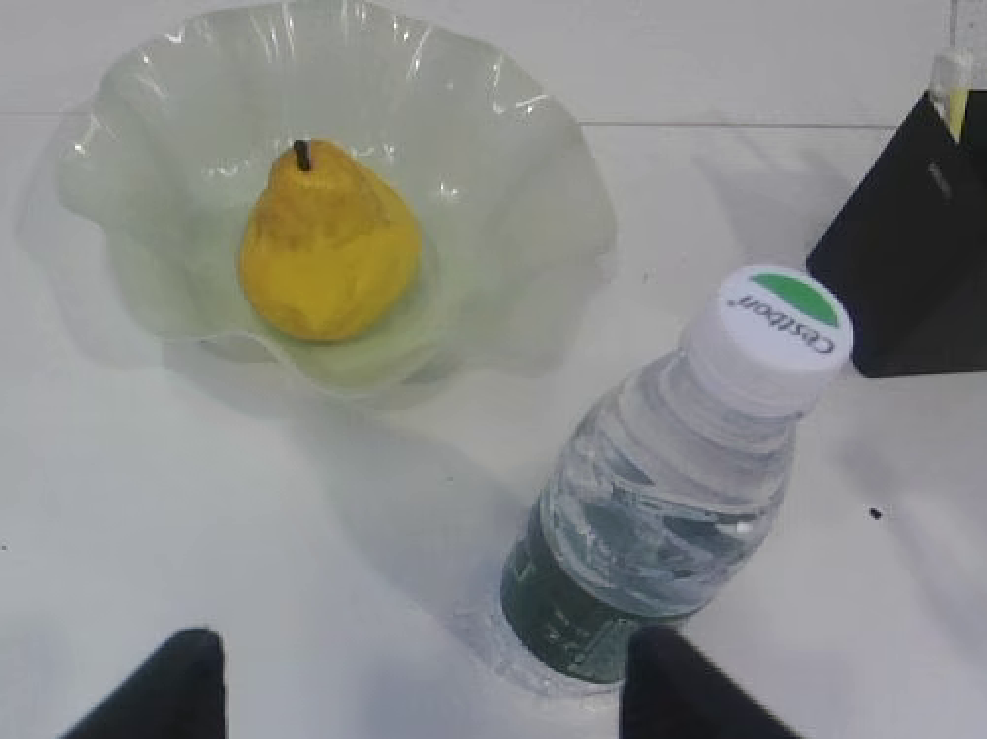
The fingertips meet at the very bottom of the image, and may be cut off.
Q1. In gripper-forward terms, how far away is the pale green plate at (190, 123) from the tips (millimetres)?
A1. 347 mm more.

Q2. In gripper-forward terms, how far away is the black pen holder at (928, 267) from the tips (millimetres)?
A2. 298 mm more.

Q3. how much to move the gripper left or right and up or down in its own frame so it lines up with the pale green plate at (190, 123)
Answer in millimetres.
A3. The gripper should go 99 mm left and 53 mm up.

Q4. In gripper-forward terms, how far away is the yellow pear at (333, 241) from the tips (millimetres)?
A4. 261 mm more.

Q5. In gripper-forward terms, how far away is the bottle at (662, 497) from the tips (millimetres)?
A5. 122 mm more.

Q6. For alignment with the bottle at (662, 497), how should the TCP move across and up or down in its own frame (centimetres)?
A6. The alignment correction needed for the bottle at (662, 497) in the gripper's frame is 6.1 cm right and 2.4 cm down.

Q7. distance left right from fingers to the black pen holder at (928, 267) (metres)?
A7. 0.207 m right, more or less.

